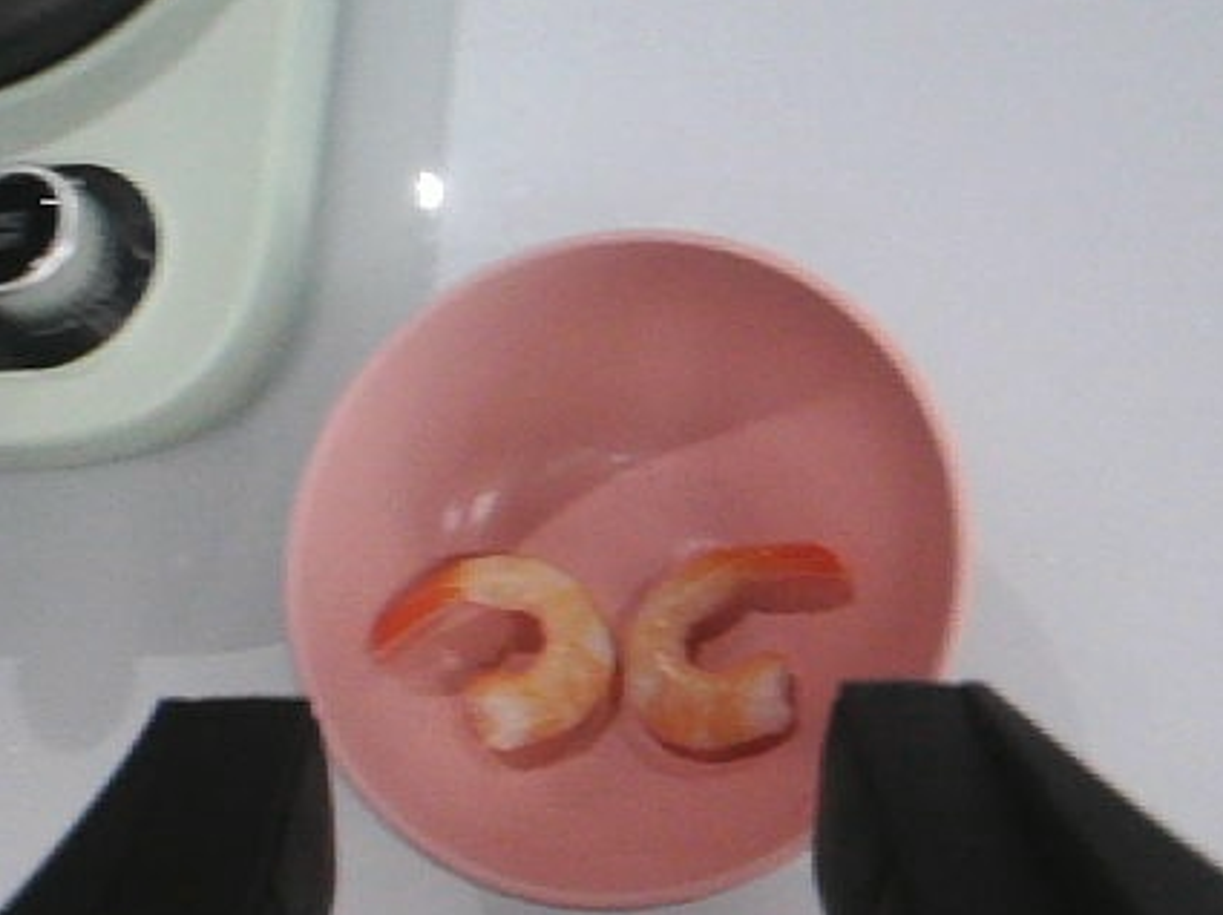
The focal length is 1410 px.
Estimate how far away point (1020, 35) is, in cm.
35.7
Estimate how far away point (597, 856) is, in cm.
27.1
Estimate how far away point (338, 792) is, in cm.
32.9
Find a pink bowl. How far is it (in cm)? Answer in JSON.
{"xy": [625, 401], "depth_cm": 32.0}
